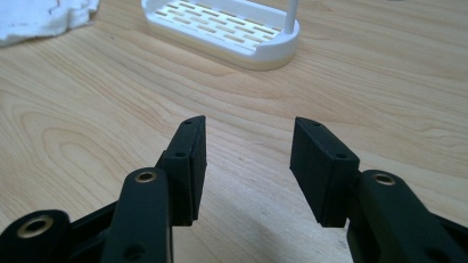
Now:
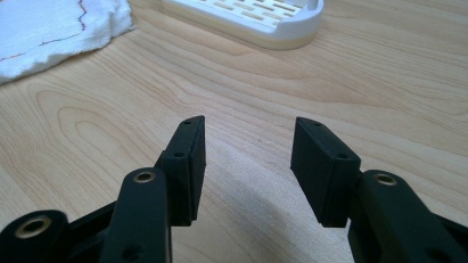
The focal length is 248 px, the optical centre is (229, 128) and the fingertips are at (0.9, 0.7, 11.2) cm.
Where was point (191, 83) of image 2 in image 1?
[174, 103]
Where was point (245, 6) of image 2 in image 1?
[227, 29]
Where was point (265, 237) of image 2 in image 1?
[245, 253]
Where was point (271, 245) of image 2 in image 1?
[250, 260]
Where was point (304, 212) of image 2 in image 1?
[282, 227]
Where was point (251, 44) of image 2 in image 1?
[232, 65]
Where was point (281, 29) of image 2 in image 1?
[261, 51]
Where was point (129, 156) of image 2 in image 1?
[113, 176]
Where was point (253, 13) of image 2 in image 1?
[235, 35]
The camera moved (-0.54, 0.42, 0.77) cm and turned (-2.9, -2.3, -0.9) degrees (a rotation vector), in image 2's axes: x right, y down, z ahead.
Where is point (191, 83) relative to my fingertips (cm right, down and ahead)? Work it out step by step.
Same point in image 1: (174, 103)
Lens distortion: small
With the camera's turn undone = (174, 103) rotated by (2.9, 2.3, 0.9) degrees = (185, 90)
Parallax in y = 90 - 83 = 7 px, too small to triangulate
Estimated depth ≈ 18.5 cm
Right of the camera = (x - centre x) * depth / focal length = (191 - 229) * 18.5 / 248 = -2.8 cm
Down from the camera = (y - centre y) * depth / focal length = (83 - 128) * 18.5 / 248 = -3.4 cm
From the fingertips = (right, down, depth) - fingertips = (-2.8, -3.4, 18.5) - (0.9, 0.7, 11.2) = (-3.7, -4.1, 7.3) cm
Would closing now pinch that exact spot? no
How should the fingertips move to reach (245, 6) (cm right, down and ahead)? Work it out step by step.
Same point in image 1: (227, 29)
Lens distortion: small
With the camera's turn undone = (227, 29) rotated by (2.9, 2.3, 0.9) degrees = (239, 14)
Parallax in y = 14 - 6 = 8 px, too small to triangulate
Estimated depth ≈ 22.5 cm
Right of the camera = (x - centre x) * depth / focal length = (245 - 229) * 22.5 / 248 = 1.5 cm
Down from the camera = (y - centre y) * depth / focal length = (6 - 128) * 22.5 / 248 = -11.1 cm
From the fingertips = (right, down, depth) - fingertips = (1.5, -11.1, 22.5) - (0.9, 0.7, 11.2) = (0.6, -11.8, 11.3) cm
Would closing now pinch that exact spot? no
